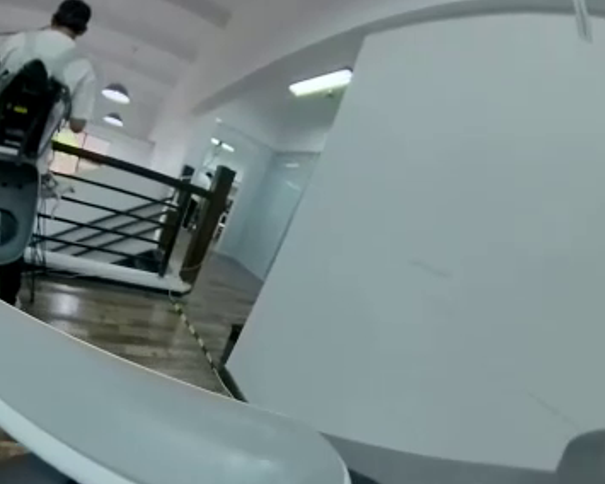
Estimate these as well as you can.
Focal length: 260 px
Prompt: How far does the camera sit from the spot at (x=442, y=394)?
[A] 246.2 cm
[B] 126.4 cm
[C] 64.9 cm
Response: C

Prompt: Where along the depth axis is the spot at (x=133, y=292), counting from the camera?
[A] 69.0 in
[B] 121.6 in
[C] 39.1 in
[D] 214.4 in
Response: A

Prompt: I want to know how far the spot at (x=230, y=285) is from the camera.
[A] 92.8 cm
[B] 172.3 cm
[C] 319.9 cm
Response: C

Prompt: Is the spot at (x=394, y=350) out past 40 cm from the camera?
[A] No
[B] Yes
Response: B

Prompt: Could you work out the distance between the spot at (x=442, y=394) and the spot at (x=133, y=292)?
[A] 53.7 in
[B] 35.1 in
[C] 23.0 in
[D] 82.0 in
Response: D

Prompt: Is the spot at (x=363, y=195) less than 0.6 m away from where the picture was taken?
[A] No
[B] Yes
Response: A

